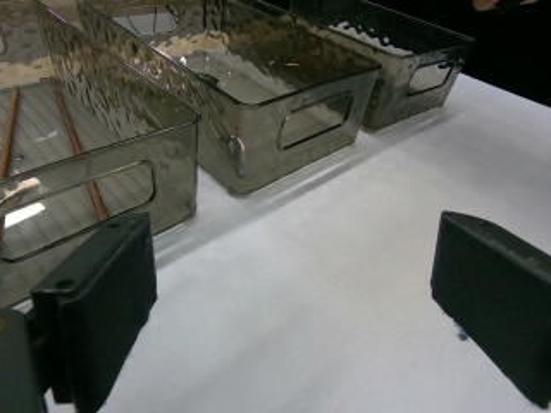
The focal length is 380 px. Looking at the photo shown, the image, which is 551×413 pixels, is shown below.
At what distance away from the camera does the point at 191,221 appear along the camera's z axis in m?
0.256

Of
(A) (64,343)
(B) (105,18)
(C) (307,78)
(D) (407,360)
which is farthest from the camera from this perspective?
(C) (307,78)

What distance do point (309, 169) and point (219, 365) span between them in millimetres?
184

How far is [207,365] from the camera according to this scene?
183 millimetres

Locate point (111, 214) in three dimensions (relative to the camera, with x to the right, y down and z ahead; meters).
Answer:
(-0.110, 0.005, 0.246)

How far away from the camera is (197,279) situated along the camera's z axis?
221 mm

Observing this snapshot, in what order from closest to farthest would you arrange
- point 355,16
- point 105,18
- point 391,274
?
point 391,274 < point 105,18 < point 355,16

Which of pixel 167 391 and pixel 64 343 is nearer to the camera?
pixel 64 343

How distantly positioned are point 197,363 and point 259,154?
0.143 m

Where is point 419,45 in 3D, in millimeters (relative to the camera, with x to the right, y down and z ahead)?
(173, -194, 454)

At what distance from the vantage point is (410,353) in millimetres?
204

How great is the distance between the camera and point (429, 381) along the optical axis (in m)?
0.193

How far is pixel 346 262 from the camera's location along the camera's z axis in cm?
24.7

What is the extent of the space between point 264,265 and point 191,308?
5.3cm

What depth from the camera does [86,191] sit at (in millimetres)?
258

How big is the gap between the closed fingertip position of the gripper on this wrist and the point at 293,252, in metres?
0.136

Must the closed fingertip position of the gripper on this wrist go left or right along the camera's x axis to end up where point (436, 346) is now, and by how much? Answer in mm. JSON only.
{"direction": "right", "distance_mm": 83}

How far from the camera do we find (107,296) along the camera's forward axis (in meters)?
0.072

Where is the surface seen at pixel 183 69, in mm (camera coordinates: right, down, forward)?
(-65, -96, 260)

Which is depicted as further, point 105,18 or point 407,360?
point 105,18

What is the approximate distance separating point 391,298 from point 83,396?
0.196m

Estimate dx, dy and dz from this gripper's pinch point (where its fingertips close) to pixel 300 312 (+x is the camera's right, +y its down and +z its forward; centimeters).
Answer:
(0.8, 5.3, 10.0)

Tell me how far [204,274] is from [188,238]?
0.104ft

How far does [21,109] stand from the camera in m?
0.328

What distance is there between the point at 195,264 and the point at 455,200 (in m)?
0.222

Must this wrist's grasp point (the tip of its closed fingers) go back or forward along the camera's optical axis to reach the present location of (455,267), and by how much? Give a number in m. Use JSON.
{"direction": "back", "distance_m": 0.025}

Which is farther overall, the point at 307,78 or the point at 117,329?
the point at 307,78
